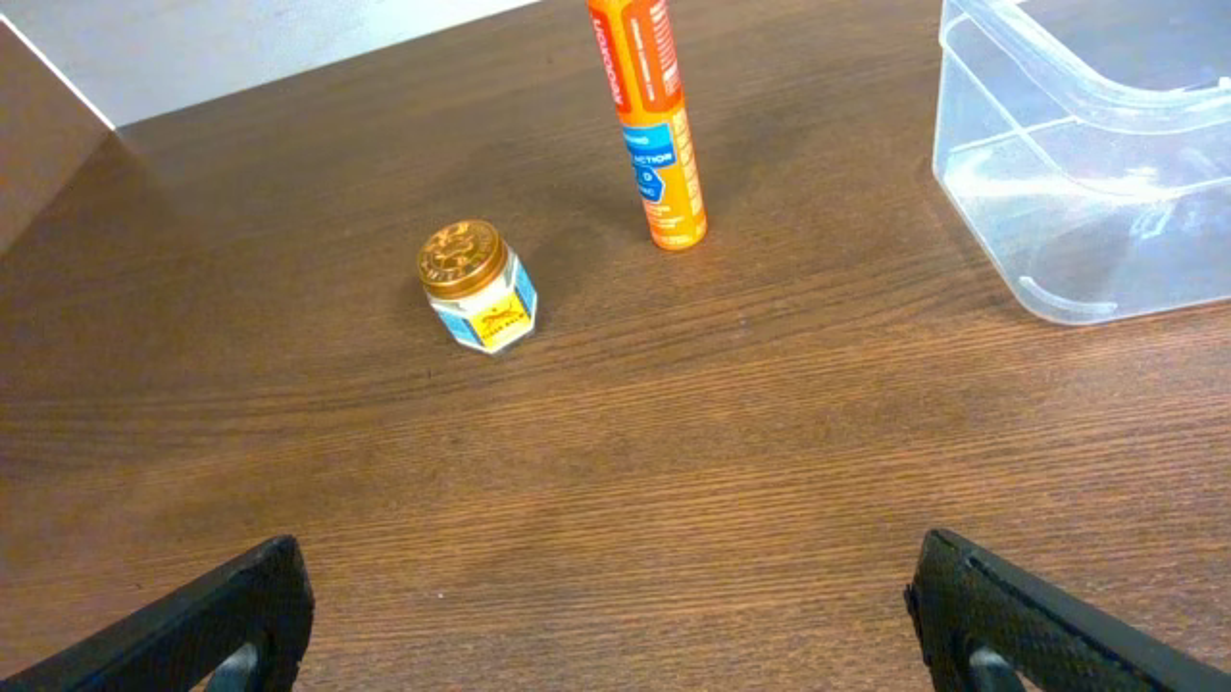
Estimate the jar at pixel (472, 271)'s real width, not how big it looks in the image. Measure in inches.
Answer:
1.6in
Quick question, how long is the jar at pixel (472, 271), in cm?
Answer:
5.9cm
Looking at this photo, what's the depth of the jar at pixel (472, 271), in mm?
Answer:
261mm
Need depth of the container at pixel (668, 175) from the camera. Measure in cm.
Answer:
27.3cm
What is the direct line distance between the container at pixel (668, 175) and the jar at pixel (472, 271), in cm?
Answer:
9.4cm
